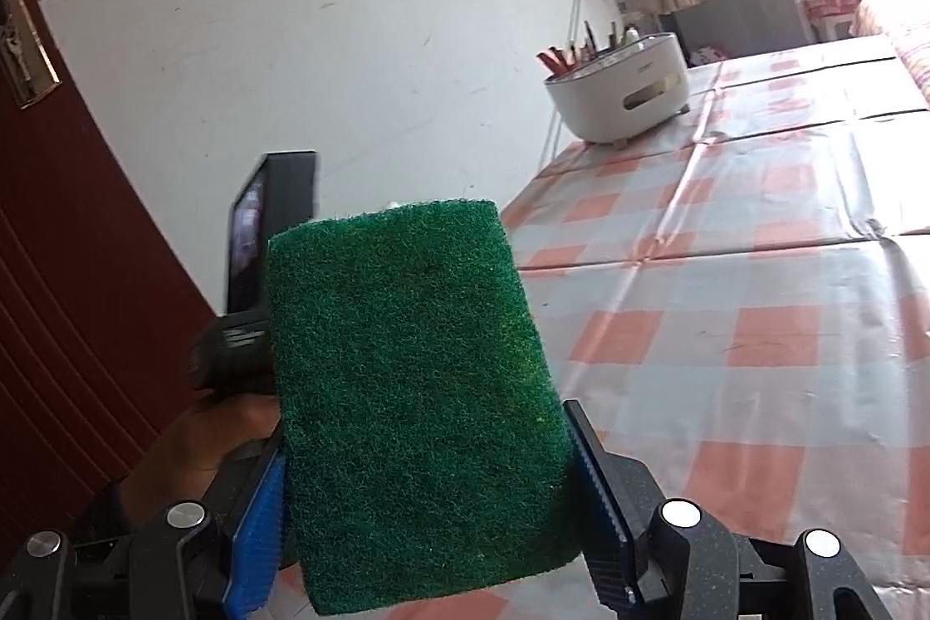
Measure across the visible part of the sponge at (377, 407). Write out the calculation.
True span ≈ 5.8 cm
Opposite edges: (284, 425), (549, 377)
Apparent span = √((549 − 284)² + (425 − 377)²) = 269 px
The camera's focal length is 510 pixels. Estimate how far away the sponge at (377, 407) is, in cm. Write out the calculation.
Depth = focal length × true span / apparent span = 510 × 5.8 / 269 = 11.0 cm
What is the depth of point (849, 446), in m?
0.17
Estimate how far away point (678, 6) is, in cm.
138.7
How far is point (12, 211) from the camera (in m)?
0.36
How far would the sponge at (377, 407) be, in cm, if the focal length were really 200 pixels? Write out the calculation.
Depth = focal length × true span / apparent span = 200 × 5.8 / 269 = 4.3 cm
